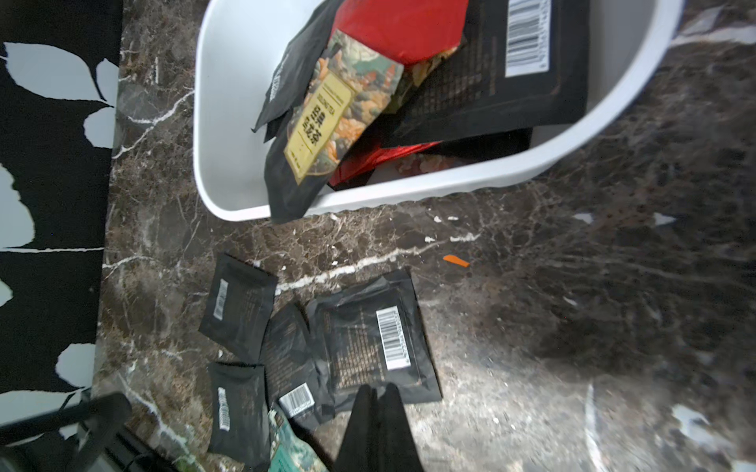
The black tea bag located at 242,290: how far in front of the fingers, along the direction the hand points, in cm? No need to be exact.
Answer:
14
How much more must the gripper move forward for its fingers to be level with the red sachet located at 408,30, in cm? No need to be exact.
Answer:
9
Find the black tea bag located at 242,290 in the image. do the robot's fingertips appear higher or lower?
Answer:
lower
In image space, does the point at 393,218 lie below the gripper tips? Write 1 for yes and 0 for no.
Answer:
0
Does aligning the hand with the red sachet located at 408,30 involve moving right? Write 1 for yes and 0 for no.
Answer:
1
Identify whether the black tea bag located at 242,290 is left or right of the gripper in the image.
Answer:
left
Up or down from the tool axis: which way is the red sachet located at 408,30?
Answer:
up
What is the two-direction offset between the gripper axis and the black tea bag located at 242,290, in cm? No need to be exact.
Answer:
left: 12, down: 6
